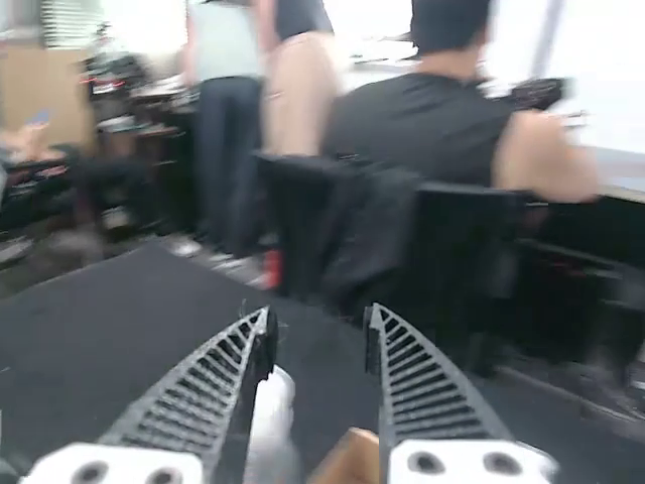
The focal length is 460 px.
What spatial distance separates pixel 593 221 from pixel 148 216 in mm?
1740

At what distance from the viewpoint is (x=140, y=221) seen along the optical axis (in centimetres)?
210.1

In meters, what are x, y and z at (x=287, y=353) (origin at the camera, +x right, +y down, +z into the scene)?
(-0.035, 0.140, 0.554)

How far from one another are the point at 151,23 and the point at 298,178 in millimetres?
2588

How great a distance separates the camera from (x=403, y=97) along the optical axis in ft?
2.533

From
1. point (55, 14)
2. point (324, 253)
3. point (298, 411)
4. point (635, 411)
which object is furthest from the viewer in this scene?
point (55, 14)

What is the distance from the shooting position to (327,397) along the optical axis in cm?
49.3

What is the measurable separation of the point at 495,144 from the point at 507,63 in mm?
1370

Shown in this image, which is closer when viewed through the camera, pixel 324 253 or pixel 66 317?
pixel 66 317

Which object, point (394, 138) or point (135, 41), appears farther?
point (135, 41)

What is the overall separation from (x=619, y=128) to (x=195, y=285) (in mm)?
1595

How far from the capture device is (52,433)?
0.443 m

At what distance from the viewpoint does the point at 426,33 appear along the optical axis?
76.6 centimetres

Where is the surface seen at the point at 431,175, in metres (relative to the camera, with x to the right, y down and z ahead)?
(0.183, -0.098, 0.726)

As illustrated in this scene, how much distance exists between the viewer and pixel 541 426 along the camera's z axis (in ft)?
1.523

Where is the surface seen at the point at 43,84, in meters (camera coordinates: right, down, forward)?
(-1.125, -0.633, 1.891)

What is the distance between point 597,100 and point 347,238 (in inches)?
54.13

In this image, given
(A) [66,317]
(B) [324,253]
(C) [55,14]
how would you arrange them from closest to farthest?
(A) [66,317] → (B) [324,253] → (C) [55,14]

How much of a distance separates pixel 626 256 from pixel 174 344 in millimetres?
1253

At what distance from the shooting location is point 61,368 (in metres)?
0.522

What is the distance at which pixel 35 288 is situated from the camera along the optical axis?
66.8 cm

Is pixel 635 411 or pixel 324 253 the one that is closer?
pixel 324 253

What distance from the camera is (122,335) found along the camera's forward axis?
1.891 feet
